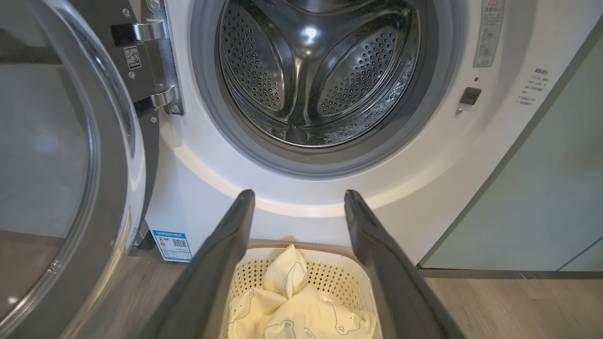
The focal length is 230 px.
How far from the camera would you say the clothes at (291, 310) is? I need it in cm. 39.1 cm
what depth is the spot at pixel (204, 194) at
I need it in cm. 39.2 cm
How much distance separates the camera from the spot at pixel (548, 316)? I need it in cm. 55.6 cm
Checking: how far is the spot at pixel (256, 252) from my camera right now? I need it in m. 0.458 m
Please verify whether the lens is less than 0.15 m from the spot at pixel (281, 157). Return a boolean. False
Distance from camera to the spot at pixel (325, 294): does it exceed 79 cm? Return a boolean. False
